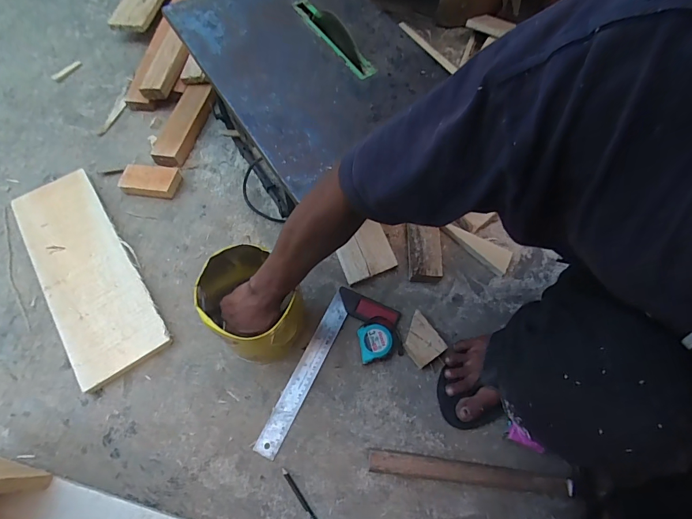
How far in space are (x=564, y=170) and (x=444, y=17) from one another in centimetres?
89.2

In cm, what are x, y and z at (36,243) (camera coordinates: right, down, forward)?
(-58.2, -3.1, 72.5)

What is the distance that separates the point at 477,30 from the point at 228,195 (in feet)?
2.354

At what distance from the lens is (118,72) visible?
3.069ft

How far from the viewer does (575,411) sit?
24.6 centimetres

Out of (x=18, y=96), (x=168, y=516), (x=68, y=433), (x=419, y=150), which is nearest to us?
(x=419, y=150)

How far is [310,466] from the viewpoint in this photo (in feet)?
1.925

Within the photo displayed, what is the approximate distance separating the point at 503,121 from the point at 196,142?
76.5cm

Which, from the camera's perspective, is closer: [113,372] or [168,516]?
[168,516]

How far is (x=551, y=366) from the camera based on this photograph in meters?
0.258

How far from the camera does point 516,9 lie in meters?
0.931

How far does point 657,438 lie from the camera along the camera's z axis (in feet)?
0.726

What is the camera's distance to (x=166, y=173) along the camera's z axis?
784 mm

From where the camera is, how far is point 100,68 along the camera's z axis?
935mm

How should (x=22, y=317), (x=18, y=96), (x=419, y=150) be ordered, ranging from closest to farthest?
(x=419, y=150) → (x=22, y=317) → (x=18, y=96)

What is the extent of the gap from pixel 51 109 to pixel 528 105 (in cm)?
104.8

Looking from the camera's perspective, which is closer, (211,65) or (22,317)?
(211,65)

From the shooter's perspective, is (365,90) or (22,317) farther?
(22,317)

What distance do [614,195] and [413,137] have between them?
147 millimetres

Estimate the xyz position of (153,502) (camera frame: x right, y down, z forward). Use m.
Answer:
(-0.283, 0.358, 0.567)

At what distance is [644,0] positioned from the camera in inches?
6.82

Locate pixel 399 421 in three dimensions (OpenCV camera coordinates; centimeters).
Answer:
(8.6, 25.9, 61.4)

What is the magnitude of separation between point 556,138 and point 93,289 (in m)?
0.747
